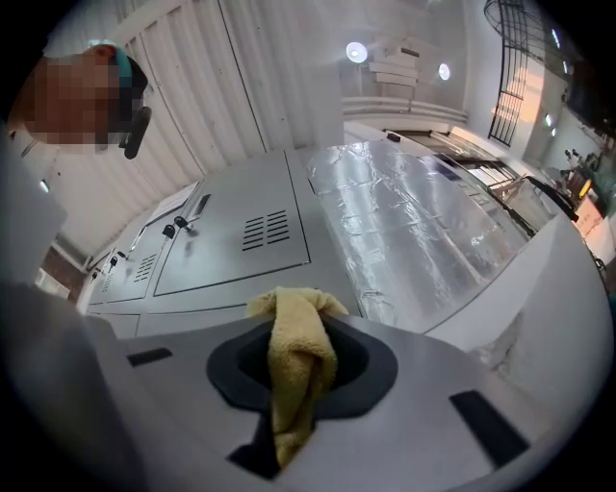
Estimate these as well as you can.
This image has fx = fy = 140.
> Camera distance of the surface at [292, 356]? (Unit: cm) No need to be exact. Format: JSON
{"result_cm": 7}
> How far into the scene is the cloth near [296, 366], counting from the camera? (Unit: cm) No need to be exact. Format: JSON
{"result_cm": 7}
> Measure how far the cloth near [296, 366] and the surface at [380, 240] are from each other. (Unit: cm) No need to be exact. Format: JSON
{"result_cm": 23}
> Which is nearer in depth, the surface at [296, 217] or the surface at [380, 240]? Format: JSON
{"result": "surface at [296, 217]"}
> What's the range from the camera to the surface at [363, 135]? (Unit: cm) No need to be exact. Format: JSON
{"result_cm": 173}
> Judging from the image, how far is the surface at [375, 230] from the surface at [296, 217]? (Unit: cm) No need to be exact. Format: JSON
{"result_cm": 15}
